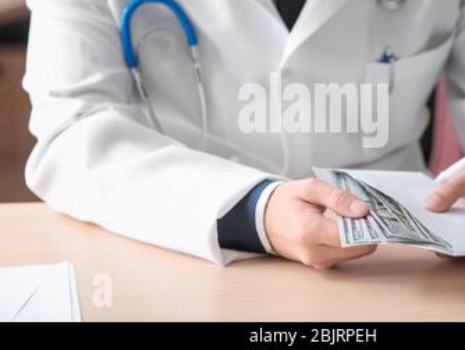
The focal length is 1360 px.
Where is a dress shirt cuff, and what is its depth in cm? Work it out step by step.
Pixel: (262, 215)
Edges: (266, 186), (266, 251)
Size in pixels = 251 - 186 = 65 px
True size: about 6.2 cm
Distance = focal length * true size / size in pixels = 1360 * 6.2 / 65 = 129.7 cm
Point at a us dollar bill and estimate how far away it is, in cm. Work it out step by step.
Pixel: (380, 219)
Edges: (334, 184), (446, 247)
Size in pixels = sqrt((446 - 334)^2 + (247 - 184)^2) = 129 px
True size: about 11.0 cm
Distance = focal length * true size / size in pixels = 1360 * 11.0 / 129 = 116.0 cm
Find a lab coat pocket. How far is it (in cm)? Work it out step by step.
Pixel: (404, 96)
Edges: (375, 158), (451, 35)
Size in pixels = sqrt((451 - 375)^2 + (158 - 35)^2) = 145 px
True size: about 16.3 cm
Distance = focal length * true size / size in pixels = 1360 * 16.3 / 145 = 152.9 cm
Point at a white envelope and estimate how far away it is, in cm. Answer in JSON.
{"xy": [453, 222], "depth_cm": 124.0}
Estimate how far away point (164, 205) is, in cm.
130.9
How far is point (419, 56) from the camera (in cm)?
151.1
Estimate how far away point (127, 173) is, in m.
1.344
